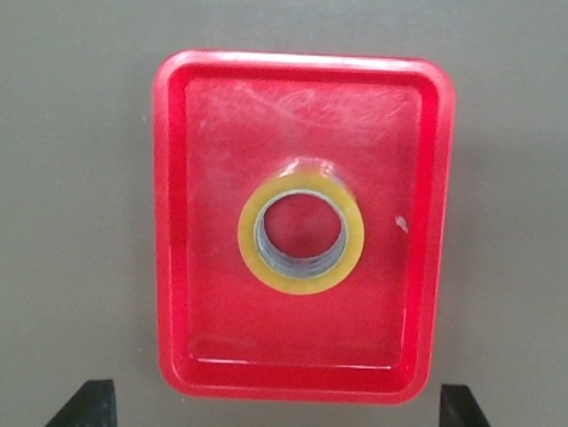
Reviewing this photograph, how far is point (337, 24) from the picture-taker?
1.603 feet

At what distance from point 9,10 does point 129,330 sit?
0.324 metres

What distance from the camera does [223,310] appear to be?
1.849ft

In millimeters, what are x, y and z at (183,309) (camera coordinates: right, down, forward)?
(-99, 94, 557)

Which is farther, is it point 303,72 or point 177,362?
point 177,362

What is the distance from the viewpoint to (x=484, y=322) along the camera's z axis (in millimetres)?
548

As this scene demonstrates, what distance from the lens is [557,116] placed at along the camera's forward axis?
1.621 feet

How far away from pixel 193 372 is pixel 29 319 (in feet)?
0.582

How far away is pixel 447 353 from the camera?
1.835ft

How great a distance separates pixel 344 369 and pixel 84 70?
38.4 centimetres

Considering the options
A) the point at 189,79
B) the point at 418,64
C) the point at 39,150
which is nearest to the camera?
the point at 418,64

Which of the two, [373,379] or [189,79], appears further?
[373,379]

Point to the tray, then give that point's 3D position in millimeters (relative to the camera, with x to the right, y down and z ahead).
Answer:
[174, 279], at (-103, 62, 534)

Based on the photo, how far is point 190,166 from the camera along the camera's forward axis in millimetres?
529

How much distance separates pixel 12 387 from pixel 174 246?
0.249m

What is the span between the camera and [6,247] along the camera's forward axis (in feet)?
1.851

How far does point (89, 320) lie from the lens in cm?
57.8

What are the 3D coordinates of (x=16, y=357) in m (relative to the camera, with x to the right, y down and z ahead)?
(-0.277, 0.149, 0.593)
